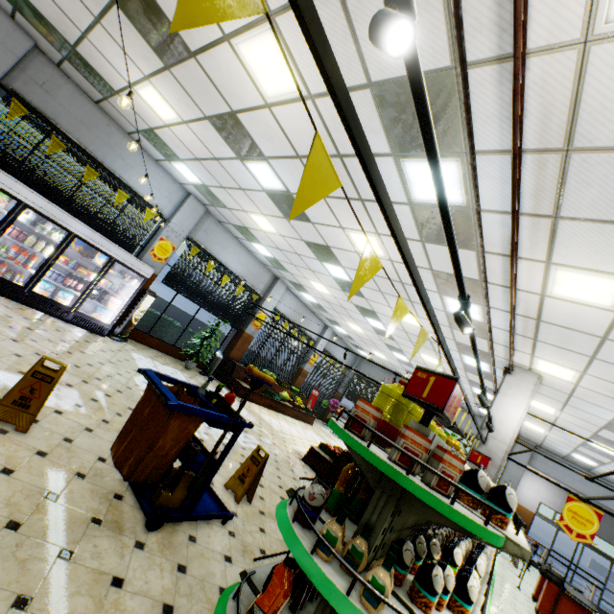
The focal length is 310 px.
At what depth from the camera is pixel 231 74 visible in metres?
4.26

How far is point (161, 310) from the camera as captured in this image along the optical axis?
63.0 feet

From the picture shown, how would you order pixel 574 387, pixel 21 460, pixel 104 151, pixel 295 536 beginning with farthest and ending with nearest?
pixel 104 151, pixel 574 387, pixel 21 460, pixel 295 536

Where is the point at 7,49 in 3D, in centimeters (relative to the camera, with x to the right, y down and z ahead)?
(-622, -534, 637)

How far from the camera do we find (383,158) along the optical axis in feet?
13.4

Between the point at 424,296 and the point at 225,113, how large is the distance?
492 cm

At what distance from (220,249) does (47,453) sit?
29.8ft

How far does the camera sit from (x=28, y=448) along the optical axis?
3084 millimetres

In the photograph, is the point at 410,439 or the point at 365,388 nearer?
the point at 410,439

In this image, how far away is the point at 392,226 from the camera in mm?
1489

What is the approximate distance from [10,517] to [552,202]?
5693mm

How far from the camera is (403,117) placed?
11.1 feet

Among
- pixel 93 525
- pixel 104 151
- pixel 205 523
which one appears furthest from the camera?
pixel 104 151

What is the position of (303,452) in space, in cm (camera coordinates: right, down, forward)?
(-10, 453, 956)

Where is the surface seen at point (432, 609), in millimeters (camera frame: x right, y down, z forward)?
(679, 1642, 1665)

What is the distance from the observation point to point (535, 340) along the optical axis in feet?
19.9

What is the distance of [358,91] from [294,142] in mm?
1604

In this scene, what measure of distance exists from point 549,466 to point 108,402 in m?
18.1

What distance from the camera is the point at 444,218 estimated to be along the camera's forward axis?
1896 mm

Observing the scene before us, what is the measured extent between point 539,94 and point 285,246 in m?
7.34

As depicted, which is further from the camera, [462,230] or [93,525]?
[462,230]

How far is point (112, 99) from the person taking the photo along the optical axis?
7027mm

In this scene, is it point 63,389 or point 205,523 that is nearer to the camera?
point 205,523
